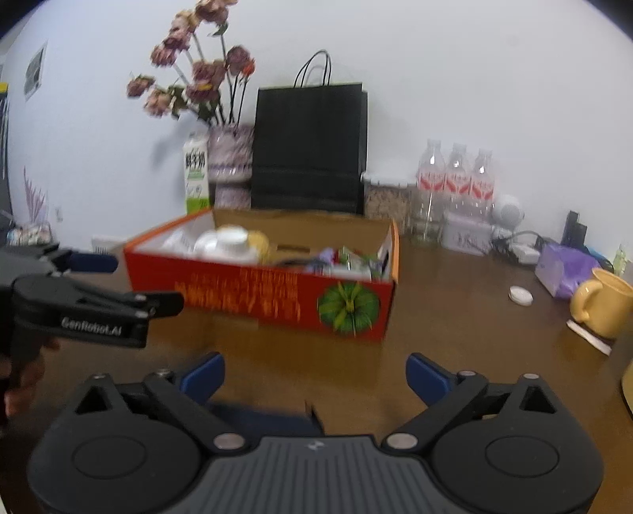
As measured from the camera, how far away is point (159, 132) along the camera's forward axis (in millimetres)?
793

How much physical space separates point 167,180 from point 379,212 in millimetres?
716

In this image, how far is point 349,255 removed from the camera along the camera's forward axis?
36.5cm

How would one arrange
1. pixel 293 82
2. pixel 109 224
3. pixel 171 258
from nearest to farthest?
pixel 171 258, pixel 293 82, pixel 109 224

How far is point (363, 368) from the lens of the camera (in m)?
0.257

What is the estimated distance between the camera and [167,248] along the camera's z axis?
13.35 inches

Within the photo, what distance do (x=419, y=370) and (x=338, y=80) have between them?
2.385ft

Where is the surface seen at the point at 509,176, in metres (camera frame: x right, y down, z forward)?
(0.472, -0.267, 0.574)

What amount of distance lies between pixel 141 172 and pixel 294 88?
2.226ft

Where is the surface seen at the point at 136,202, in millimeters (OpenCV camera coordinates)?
(-691, -317, 943)

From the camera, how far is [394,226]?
41.2 centimetres

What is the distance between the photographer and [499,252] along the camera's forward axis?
22.27 inches

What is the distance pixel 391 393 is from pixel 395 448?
18.9 centimetres

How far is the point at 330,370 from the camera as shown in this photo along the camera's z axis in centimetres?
25.4

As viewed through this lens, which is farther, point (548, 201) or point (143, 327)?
point (548, 201)

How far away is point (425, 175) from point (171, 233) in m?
0.530

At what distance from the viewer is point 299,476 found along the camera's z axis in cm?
4.6

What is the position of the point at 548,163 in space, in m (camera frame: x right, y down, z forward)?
(0.579, -0.306, 0.519)

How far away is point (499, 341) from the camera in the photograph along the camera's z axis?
0.289 m

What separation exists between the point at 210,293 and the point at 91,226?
1.287 m

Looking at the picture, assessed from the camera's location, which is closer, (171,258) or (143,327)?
(143,327)

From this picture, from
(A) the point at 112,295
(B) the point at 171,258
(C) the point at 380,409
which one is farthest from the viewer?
(B) the point at 171,258

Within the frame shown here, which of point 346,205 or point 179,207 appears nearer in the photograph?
point 346,205
